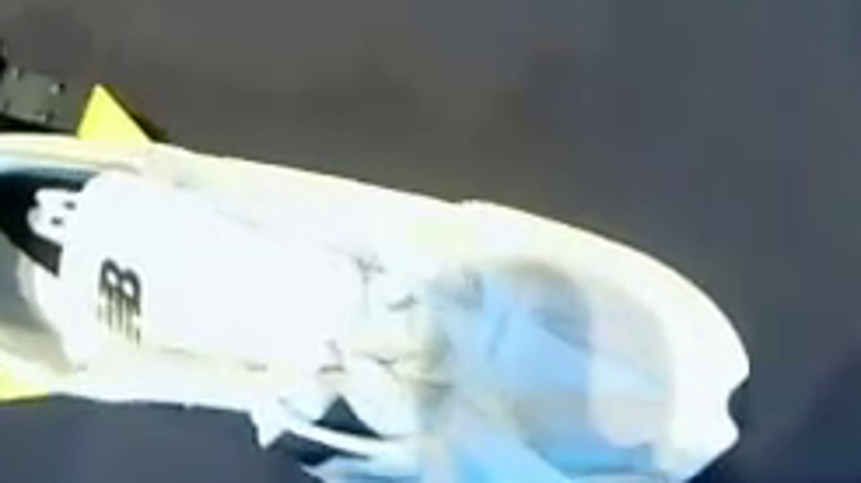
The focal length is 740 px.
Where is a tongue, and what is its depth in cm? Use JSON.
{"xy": [166, 271], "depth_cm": 18.0}
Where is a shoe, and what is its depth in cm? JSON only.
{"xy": [491, 372], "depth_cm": 19.2}
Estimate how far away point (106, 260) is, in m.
0.176
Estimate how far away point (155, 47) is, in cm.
29.4
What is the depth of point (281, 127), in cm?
28.7
